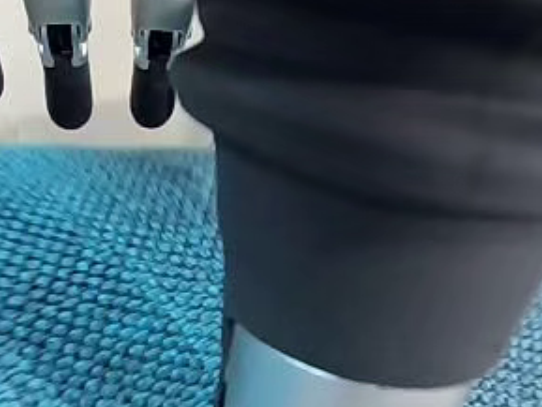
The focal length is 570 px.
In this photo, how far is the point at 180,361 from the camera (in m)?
0.098

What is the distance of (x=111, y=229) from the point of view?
0.109m

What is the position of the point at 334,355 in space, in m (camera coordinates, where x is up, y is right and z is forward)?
(-0.016, 0.007, 0.063)

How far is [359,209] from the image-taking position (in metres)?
0.056

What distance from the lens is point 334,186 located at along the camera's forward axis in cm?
5.6

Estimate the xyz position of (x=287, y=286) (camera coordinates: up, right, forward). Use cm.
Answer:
(-0.9, 0.2, 6.2)

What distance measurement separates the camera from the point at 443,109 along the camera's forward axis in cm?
5.4

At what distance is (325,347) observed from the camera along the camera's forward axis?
0.063 meters

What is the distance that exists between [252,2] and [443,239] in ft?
0.095

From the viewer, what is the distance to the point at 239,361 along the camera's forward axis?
6.8 centimetres

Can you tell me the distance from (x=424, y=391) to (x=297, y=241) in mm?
23

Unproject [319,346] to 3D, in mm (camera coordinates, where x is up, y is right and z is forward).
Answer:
(-15, 5, 63)

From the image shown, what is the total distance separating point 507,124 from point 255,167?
0.023 m

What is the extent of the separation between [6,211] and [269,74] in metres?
0.072

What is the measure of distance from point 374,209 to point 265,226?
1.1 centimetres

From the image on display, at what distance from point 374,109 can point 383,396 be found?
3.2cm

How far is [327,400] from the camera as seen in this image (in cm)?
6.5

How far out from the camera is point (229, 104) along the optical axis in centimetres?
5.8
